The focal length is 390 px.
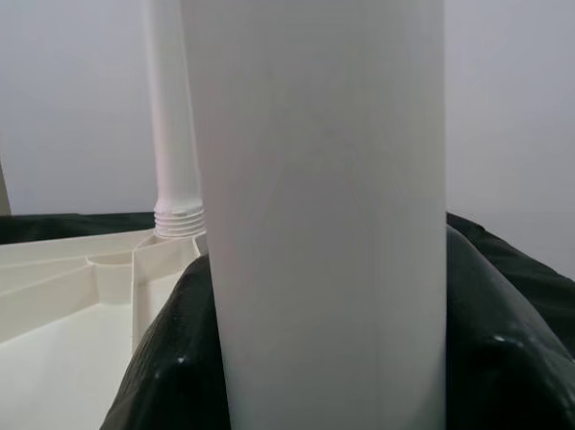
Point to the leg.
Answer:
(321, 174)

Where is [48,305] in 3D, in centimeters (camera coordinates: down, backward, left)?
(6.3, -26.8, 16.5)

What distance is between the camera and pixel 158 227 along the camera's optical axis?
13.48 inches

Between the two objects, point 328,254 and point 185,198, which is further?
point 185,198

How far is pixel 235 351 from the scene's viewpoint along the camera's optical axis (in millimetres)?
59

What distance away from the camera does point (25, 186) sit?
0.547m

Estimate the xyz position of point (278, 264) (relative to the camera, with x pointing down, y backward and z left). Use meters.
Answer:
(0.007, -0.055, 0.001)

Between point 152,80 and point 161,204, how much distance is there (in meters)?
0.106

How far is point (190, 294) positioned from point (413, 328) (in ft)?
0.118

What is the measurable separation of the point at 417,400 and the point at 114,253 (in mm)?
312

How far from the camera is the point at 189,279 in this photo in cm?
7.0

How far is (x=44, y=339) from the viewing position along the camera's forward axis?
0.809 feet

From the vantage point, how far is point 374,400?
0.186 ft

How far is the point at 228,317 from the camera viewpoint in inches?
2.33

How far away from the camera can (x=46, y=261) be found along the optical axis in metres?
0.302

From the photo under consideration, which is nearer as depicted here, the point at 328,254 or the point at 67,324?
the point at 328,254

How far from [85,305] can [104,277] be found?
0.080 ft
